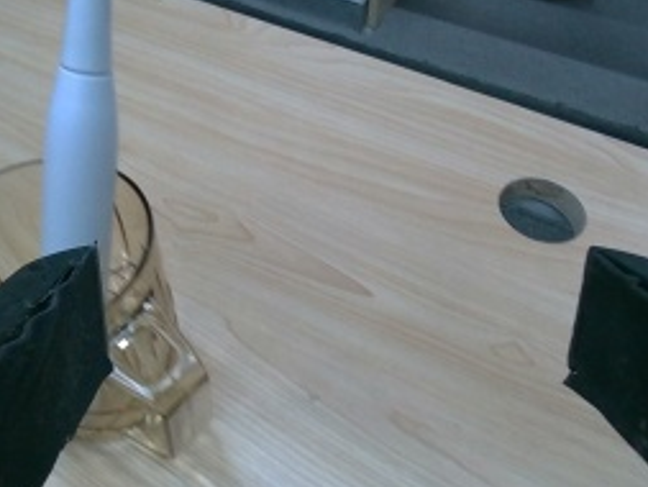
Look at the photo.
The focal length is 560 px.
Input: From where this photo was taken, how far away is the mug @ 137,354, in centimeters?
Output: It's roughly 17.7 centimeters from the lens.
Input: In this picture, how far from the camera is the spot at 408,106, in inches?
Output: The spot at 408,106 sits about 15.1 inches away.
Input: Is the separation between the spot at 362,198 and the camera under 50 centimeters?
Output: Yes
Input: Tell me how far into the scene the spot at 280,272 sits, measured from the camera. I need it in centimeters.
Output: Approximately 29.7 centimeters.
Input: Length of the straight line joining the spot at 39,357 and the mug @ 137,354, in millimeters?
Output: approx 112 millimeters
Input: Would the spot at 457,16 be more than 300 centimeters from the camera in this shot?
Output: No
